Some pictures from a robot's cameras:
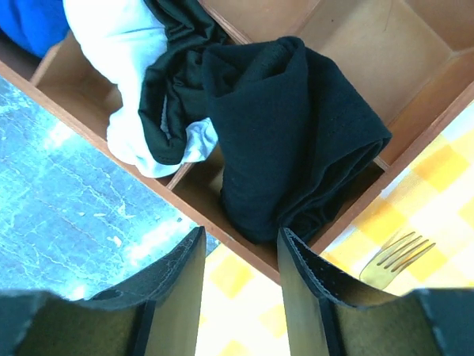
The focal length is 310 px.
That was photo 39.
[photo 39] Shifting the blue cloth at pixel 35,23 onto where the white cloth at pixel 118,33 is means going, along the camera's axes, 1.4 inches right, 0.1 inches down and 0.2 inches forward.
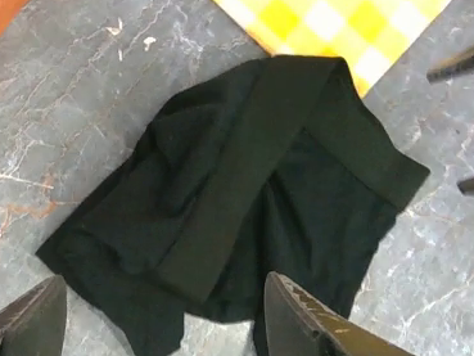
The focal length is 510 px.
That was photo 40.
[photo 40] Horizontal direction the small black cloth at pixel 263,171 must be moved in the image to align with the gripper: left.
